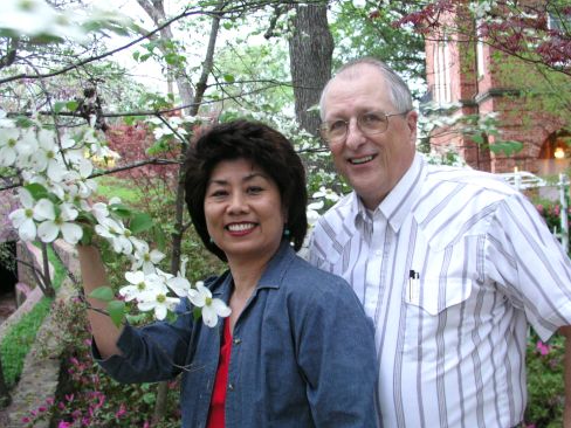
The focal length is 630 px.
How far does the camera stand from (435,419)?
159 cm

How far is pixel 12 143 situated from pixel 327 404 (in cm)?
91

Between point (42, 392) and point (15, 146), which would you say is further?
point (42, 392)

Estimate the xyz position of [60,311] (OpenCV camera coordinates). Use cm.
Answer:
(-197, 85, 556)

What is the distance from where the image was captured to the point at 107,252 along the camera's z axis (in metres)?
1.46

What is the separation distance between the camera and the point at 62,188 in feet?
4.22

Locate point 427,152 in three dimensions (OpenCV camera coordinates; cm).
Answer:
(87, -38, 388)

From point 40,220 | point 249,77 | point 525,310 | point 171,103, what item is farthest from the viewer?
point 249,77

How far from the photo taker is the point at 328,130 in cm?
192

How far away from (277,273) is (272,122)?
216cm

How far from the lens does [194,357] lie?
72.1 inches

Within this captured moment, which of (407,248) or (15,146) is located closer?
(15,146)

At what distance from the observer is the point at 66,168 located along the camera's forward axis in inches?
53.0

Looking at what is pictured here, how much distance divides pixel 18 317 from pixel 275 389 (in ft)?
22.1

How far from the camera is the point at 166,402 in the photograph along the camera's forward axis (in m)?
3.53

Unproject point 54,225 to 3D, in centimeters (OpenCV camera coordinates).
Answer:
(-46, 2, 127)

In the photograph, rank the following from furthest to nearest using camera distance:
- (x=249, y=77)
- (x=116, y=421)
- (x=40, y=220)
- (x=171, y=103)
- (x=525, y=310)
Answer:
(x=249, y=77) → (x=116, y=421) → (x=171, y=103) → (x=525, y=310) → (x=40, y=220)

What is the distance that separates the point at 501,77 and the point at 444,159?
7.52 m

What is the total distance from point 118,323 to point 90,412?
99.8 inches

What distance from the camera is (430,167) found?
1.97 m

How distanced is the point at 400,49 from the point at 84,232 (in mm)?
25696

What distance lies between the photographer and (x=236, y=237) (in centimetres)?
174

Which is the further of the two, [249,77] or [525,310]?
[249,77]
